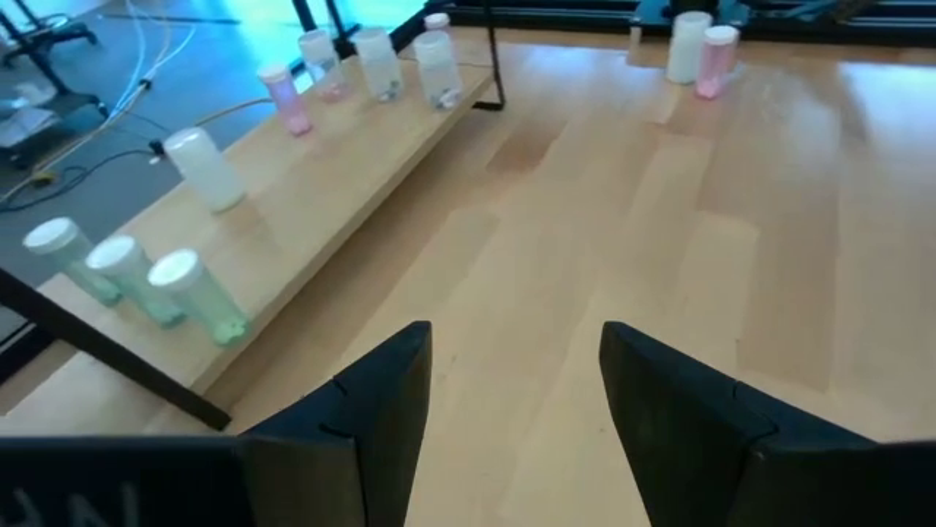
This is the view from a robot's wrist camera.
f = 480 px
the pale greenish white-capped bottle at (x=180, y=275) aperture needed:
2.4 centimeters
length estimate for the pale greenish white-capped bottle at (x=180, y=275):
6.8 centimeters
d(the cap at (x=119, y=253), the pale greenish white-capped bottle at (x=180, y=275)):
5.7 centimeters
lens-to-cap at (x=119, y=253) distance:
27.4 centimeters
